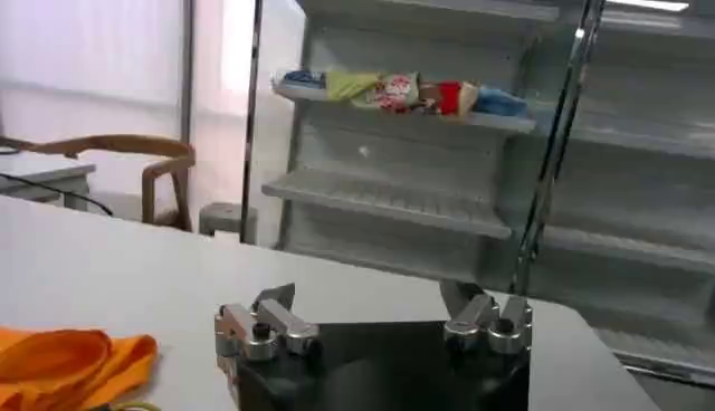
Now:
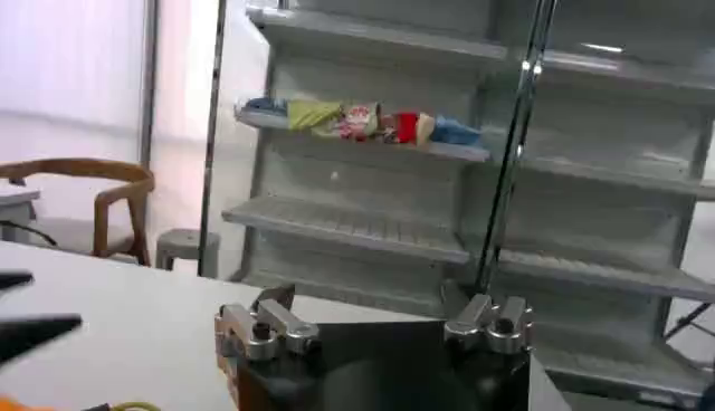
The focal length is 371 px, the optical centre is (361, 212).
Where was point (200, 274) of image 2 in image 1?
[243, 241]
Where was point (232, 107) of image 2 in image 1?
[270, 81]
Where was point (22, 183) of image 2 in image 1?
[76, 158]
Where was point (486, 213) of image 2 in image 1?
[530, 187]
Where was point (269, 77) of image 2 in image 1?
[305, 49]
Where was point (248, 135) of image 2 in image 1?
[285, 108]
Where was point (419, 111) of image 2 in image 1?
[462, 79]
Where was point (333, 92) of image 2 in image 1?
[370, 62]
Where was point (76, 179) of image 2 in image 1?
[123, 154]
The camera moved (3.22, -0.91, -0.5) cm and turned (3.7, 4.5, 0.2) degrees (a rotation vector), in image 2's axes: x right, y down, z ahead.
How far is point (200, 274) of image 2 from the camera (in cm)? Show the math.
Match in image 1: (243, 241)
Lens distortion: small
Corrected for the turn = (243, 241) rotated by (-3.7, -4.5, -0.2) degrees = (209, 267)
Shift in x = 209 − 200 = 9 px, too small to triangulate
Estimated depth ≈ 128.7 cm
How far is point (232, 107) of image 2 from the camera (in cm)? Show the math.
Match in image 1: (270, 81)
Lens distortion: small
Corrected for the turn = (270, 81) rotated by (-3.7, -4.5, -0.2) degrees = (240, 105)
Shift in x = 240 − 232 = 8 px, too small to triangulate
Estimated depth ≈ 130.8 cm
